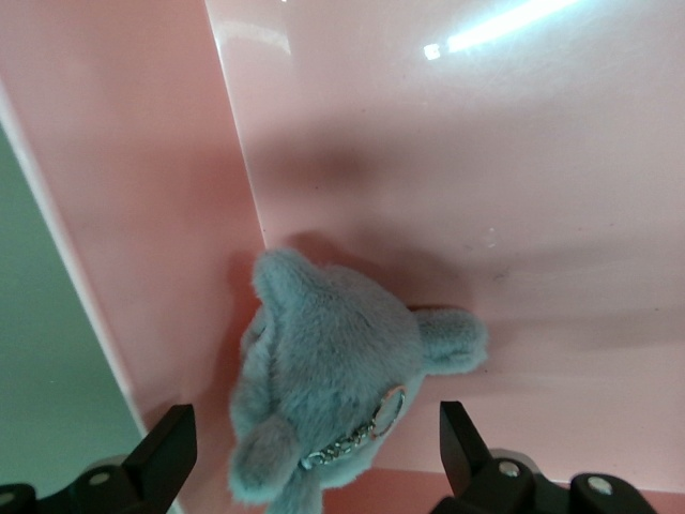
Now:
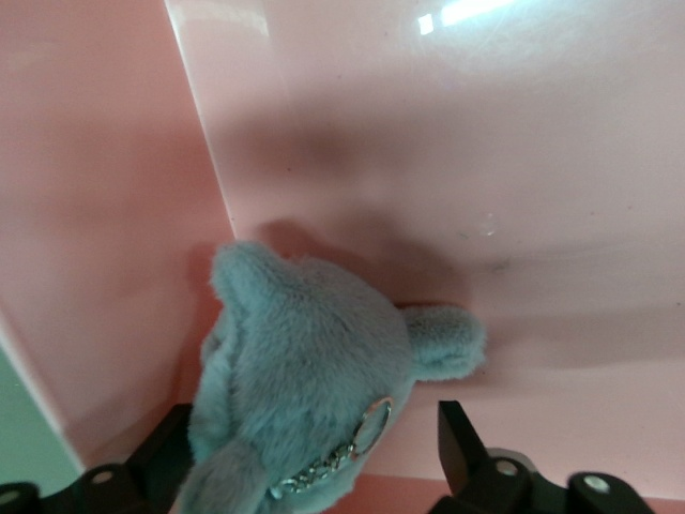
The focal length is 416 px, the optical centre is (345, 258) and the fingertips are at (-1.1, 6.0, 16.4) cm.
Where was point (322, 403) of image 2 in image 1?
[348, 386]
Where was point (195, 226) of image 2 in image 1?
[233, 236]
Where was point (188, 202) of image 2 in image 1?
[229, 214]
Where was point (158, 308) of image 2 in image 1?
[205, 305]
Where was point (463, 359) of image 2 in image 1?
[468, 355]
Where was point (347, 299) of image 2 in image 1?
[368, 300]
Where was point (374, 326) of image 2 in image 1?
[391, 323]
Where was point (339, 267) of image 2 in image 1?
[360, 273]
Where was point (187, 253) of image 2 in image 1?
[227, 259]
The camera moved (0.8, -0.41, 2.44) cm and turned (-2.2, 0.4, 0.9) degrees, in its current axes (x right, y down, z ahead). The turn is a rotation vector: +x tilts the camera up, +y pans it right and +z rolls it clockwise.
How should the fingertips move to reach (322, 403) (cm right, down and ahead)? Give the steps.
Same point in image 1: (348, 386)
Lens distortion: small
Without the rotation = (348, 386) rotated by (2.2, -0.4, -0.9) degrees = (347, 369)
Disparity in y = 369 - 403 = -34 px
Pixels from centre = 369 - 258 = 111 px
Depth = (focal length * move down - pixels from centre * move ahead) / disparity = (416 * (-0.41) - 111 * 2.44) / (-34) = (-170.56 - 270.84) / (-34) = -441.4 / (-34) = 13.0 cm
Right of the camera = (x - centre x) * depth / focal length = (322 - 345) * 13.0 / 416 = -0.7 cm
Down from the camera = (y - centre y) * depth / focal length = (403 - 258) * 13.0 / 416 = 4.5 cm
From the fingertips = (right, down, depth) - fingertips = (-0.7, 4.5, 13.0) - (-1.1, 6.0, 16.4) = (0.4, -1.5, -3.4) cm
Between the fingers? no
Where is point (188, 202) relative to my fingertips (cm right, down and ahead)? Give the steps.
Same point in image 1: (229, 214)
Lens distortion: small
Without the rotation = (229, 214) rotated by (2.2, -0.4, -0.9) degrees = (224, 200)
Disparity in x = 224 - 188 = 36 px
Pixels from centre = 224 - 345 = -121 px
Depth = (focal length * move right - pixels from centre * move ahead) / disparity = (416 * 0.8 - (-121) * 2.44) / 36 = (332.8 - (-295.24)) / 36 = 628.04 / 36 = 17.4 cm
Right of the camera = (x - centre x) * depth / focal length = (188 - 345) * 17.4 / 416 = -6.6 cm
Down from the camera = (y - centre y) * depth / focal length = (202 - 258) * 17.4 / 416 = -2.3 cm
From the fingertips = (right, down, depth) - fingertips = (-6.6, -2.3, 17.4) - (-1.1, 6.0, 16.4) = (-5.5, -8.3, 1.0) cm
Between the fingers? no
